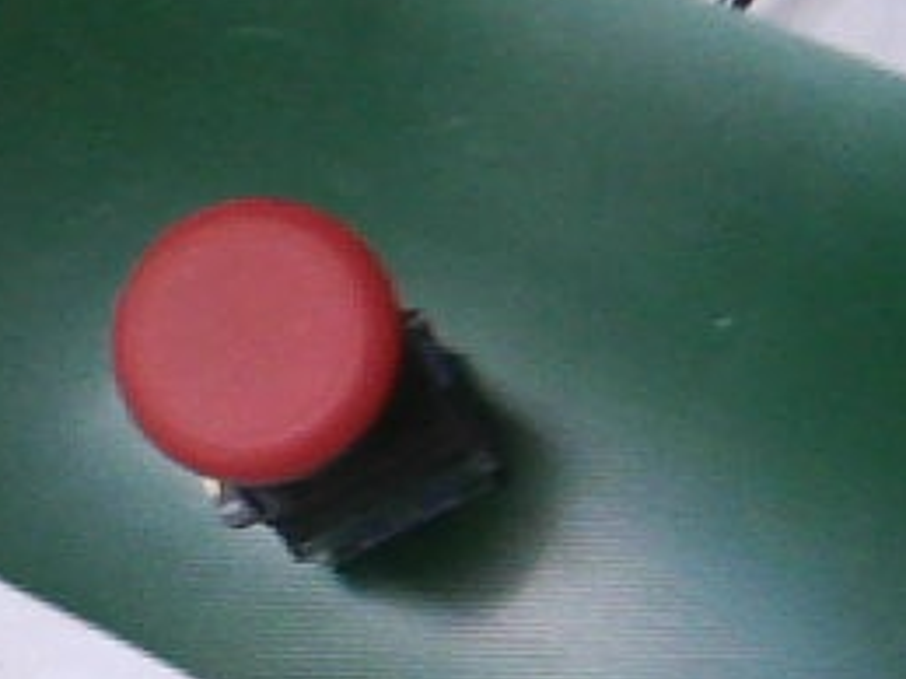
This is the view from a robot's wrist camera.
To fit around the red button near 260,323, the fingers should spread 3.5 centimetres.
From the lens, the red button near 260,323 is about 21.3 centimetres away.
